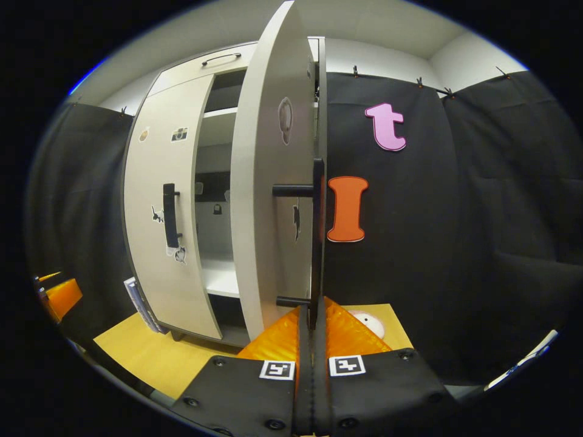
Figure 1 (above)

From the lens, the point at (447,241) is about 787 millimeters away.
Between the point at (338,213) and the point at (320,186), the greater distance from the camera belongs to the point at (338,213).
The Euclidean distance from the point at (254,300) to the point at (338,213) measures 767 millimeters.
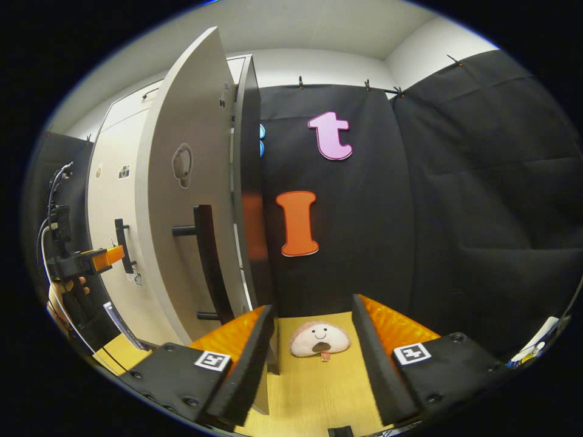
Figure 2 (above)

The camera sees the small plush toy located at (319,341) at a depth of 547 millimeters.
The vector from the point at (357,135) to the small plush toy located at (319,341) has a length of 1087 millimeters.
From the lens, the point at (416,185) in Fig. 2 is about 879 millimeters away.
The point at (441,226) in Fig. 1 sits 787 millimeters from the camera.
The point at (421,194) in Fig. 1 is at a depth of 792 millimeters.
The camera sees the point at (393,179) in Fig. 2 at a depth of 893 millimeters.
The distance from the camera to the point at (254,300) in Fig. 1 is 126 millimeters.
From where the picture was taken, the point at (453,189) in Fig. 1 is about 753 millimeters away.
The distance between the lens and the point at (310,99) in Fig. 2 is 856 millimeters.
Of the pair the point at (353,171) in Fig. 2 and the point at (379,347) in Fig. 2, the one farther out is the point at (353,171) in Fig. 2.
